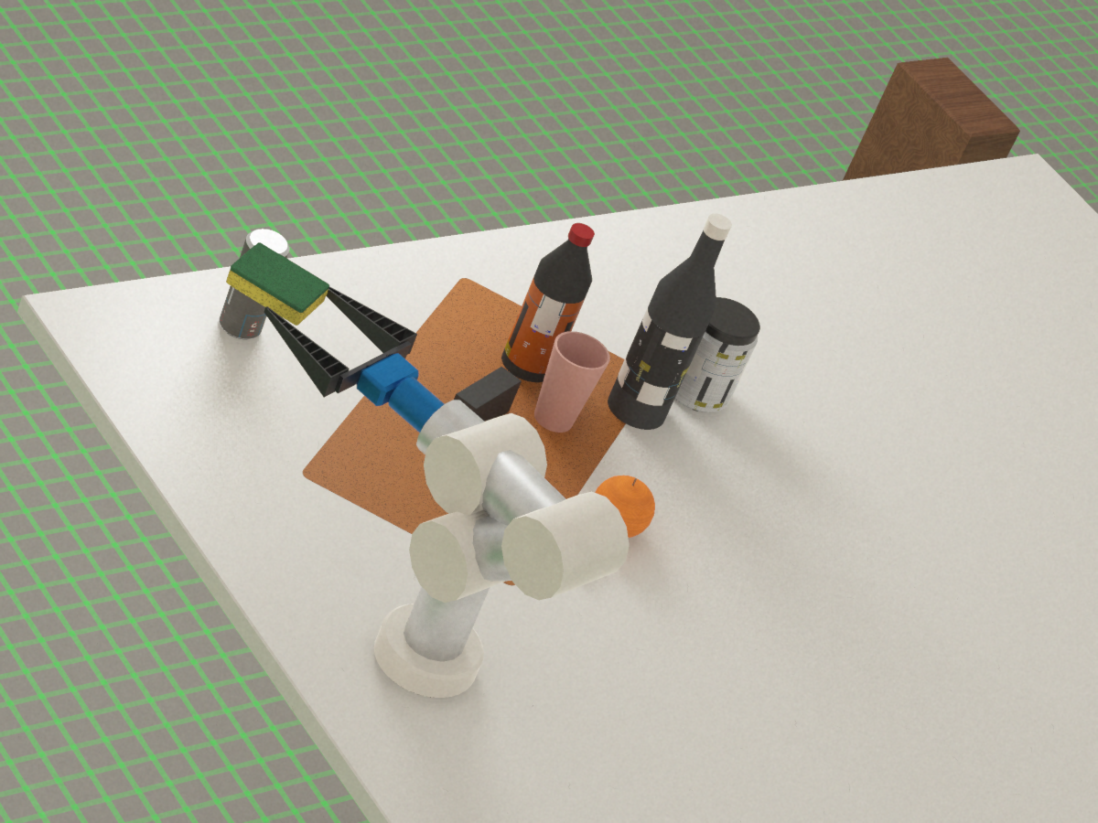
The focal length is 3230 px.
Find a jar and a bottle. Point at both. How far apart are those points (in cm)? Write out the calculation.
Jar: at (720, 358), depth ~ 399.3 cm
Bottle: at (670, 334), depth ~ 389.6 cm
Gap in the image plane ~ 7.1 cm
Depth gap = 399.3 - 389.6 = 9.7 cm
Straight-line distance = sqrt(gap in the image plane**2 + depth gap**2) = sqrt(7.1**2 + 9.7**2) = 12.0 cm
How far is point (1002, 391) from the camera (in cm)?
430.8
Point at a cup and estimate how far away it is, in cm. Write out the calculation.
Pixel: (569, 379)
Opposite edges: (555, 431), (587, 334)
Apparent size = sqrt((587 - 555)**2 + (431 - 334)**2) = 102 px
Physical size ~ 12.3 cm
Depth = focal length * physical size / apparent size = 3230 * 12.3 / 102 = 389.5 cm
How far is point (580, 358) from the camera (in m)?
3.922
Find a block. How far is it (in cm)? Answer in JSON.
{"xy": [490, 394], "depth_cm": 385.8}
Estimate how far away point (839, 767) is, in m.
3.628
